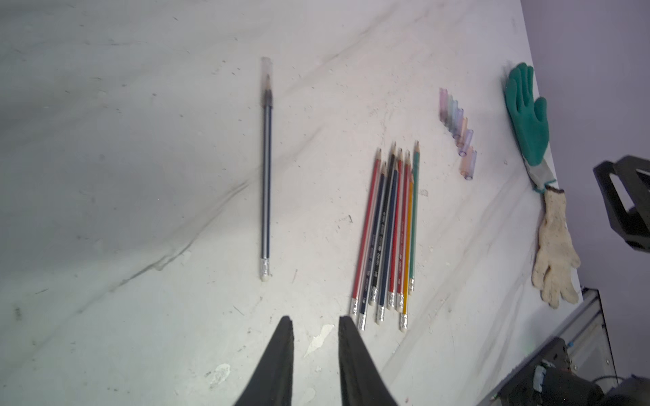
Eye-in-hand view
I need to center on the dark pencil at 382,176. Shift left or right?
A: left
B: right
B: right
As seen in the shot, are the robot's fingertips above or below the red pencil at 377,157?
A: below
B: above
A: below
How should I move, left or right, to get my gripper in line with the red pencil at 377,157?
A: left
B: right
B: right
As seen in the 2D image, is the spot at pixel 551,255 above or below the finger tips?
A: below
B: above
B: above
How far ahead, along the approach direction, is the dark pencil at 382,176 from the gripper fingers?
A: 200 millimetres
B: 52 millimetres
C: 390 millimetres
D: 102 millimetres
A: 200 millimetres
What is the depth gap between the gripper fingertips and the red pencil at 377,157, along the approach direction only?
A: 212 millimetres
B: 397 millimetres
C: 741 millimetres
A: 212 millimetres
